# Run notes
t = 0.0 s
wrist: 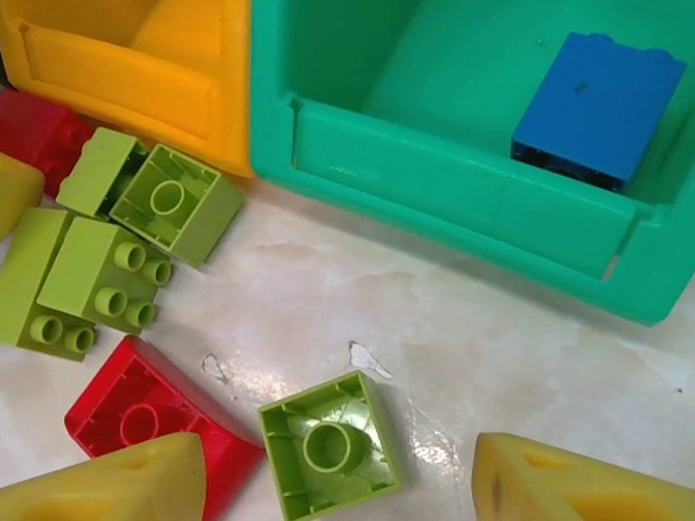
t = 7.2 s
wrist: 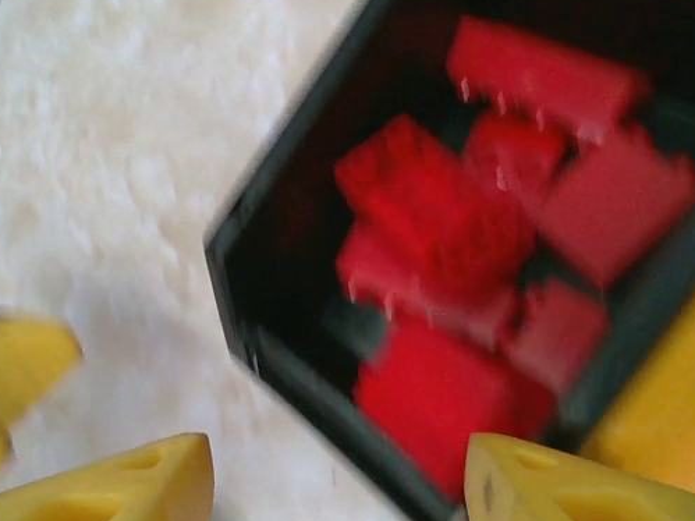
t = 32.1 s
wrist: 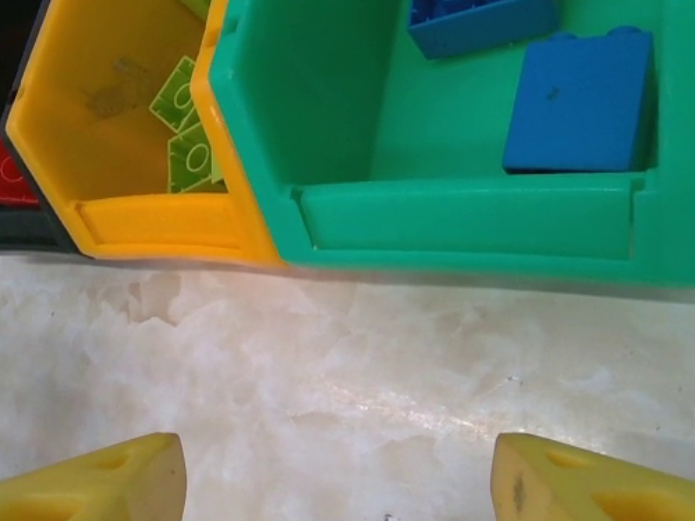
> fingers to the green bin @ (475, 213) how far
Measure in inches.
3.0
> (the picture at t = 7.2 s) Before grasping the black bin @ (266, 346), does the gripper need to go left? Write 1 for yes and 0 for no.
1
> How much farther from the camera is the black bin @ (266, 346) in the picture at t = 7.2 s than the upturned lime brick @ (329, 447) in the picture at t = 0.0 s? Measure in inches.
1.8
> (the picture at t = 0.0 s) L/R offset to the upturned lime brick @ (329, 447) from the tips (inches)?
0.1 to the left
